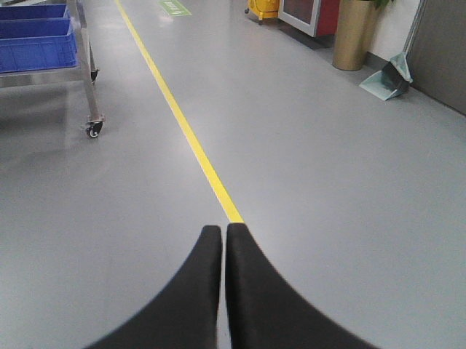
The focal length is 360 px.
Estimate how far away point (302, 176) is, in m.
1.723
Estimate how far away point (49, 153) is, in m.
1.828
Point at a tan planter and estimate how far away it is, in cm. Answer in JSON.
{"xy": [358, 14], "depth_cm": 258.4}
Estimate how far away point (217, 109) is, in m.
2.248
